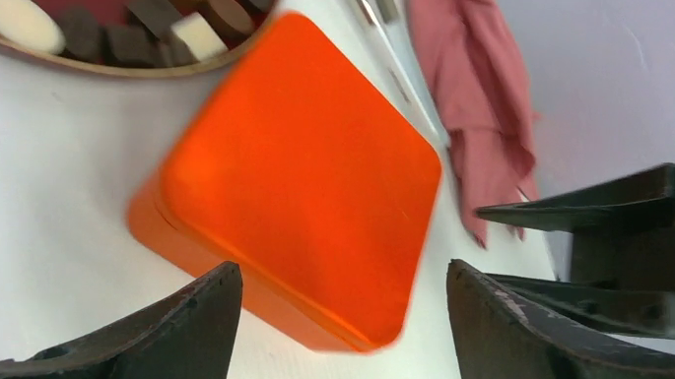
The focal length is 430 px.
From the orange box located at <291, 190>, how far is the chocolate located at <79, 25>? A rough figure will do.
0.15 m.
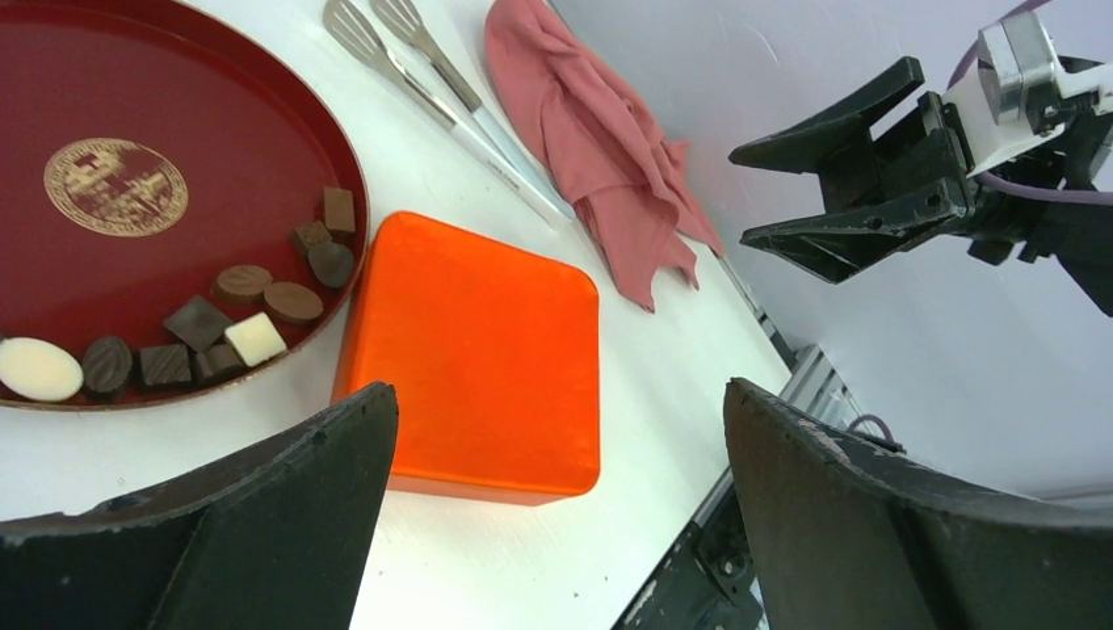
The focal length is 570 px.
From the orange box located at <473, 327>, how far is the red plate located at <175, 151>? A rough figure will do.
0.24 m.
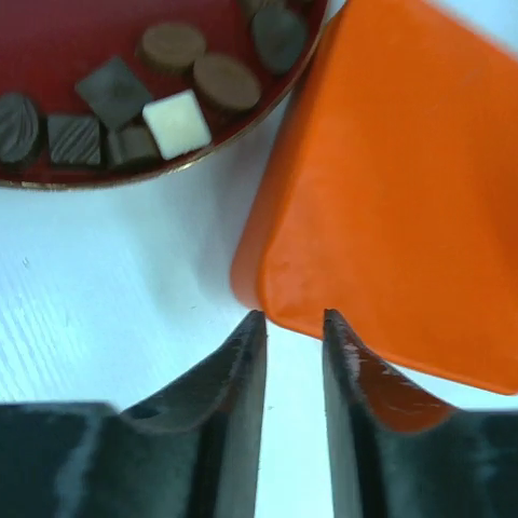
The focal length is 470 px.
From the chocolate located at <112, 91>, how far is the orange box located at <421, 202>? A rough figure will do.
0.16 m.
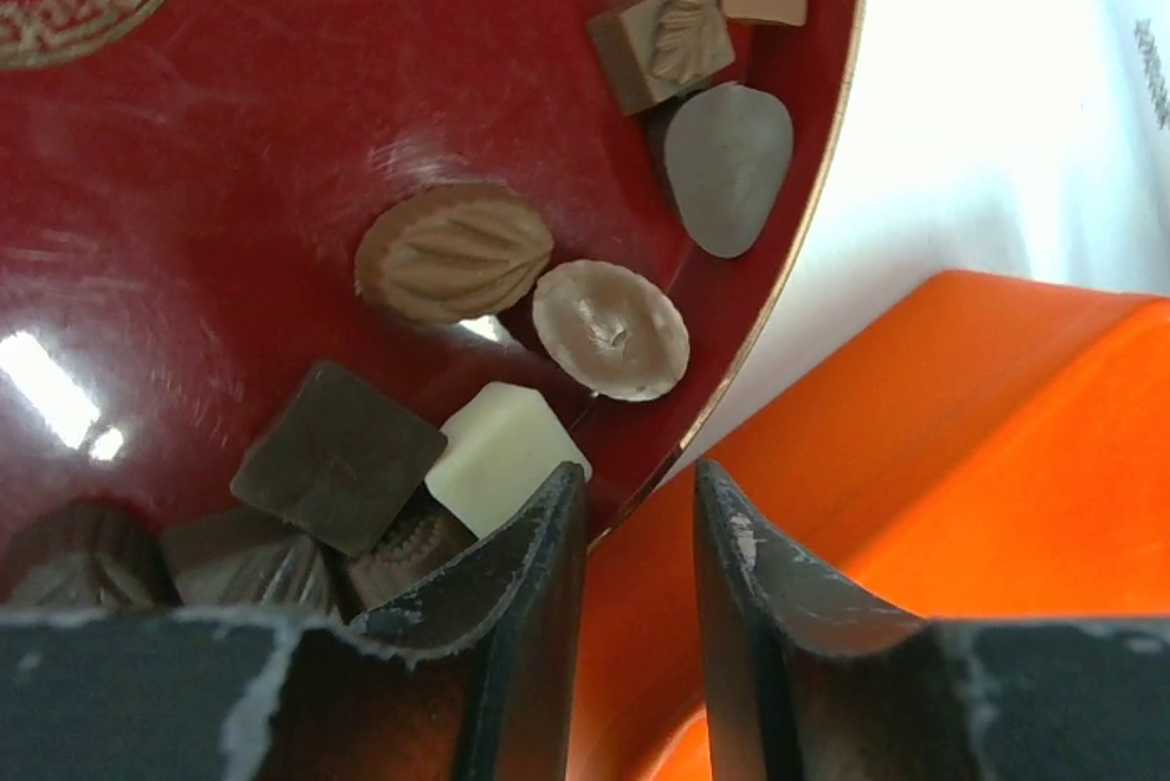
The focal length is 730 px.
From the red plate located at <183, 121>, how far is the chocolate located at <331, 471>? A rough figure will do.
0.06 m.
